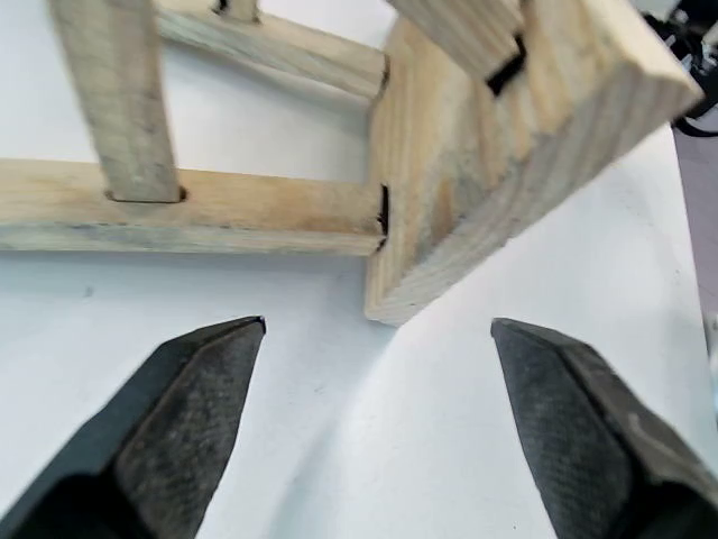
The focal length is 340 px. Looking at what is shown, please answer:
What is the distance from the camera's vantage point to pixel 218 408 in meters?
0.072

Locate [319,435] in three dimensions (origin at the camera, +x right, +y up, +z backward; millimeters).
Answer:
(-21, -57, -139)

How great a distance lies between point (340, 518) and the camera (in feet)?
0.426

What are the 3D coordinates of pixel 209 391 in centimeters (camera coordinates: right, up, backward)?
(-3.2, -1.9, -6.9)

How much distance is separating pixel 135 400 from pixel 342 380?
0.335 feet

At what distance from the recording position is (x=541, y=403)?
0.238ft

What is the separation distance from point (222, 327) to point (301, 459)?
77 millimetres

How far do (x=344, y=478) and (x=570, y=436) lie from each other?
99 millimetres

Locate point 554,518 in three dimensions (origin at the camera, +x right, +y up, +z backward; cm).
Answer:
(3.6, -4.3, -6.6)

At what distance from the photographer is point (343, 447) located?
14.0 centimetres

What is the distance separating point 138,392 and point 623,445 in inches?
3.07

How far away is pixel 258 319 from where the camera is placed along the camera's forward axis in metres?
0.096

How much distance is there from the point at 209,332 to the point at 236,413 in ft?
0.070

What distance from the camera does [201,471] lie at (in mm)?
66

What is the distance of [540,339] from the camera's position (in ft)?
0.242

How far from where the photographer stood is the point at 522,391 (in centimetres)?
8.2

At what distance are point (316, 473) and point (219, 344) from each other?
8.4cm

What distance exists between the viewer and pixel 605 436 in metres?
0.054
